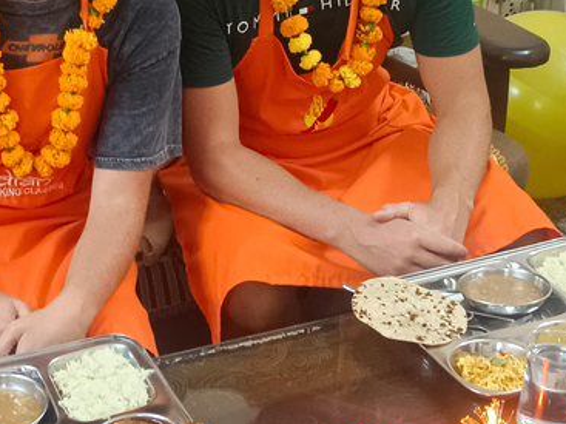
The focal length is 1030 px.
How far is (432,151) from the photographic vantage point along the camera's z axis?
2.03 m

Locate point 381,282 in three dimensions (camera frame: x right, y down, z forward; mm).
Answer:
(150, 108, 1613)

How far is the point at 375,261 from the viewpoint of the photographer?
70.7 inches

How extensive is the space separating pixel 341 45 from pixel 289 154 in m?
0.24

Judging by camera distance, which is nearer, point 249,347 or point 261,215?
point 249,347

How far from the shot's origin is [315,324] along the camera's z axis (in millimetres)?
1598

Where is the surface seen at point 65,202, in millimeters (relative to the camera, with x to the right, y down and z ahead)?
(-390, -16, 1832)

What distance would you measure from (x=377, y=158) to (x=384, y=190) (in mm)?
94

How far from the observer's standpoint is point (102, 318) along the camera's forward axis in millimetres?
1650

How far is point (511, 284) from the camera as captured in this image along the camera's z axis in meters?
1.67

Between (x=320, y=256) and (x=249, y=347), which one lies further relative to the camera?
(x=320, y=256)

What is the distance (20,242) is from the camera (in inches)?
69.1

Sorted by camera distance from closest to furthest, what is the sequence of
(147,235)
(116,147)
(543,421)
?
(543,421) → (116,147) → (147,235)

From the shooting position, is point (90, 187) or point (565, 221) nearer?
point (90, 187)

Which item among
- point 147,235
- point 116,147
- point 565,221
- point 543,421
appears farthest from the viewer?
point 565,221

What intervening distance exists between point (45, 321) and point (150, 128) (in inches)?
14.6

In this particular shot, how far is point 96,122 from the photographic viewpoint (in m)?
1.76

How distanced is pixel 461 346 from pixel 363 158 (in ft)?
2.21

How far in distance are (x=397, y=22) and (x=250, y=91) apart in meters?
0.31

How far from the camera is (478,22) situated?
2.40 m

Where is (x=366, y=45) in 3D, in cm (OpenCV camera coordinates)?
(16, -32, 200)

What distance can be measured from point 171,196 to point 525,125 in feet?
4.29

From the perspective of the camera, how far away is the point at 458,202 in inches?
74.7
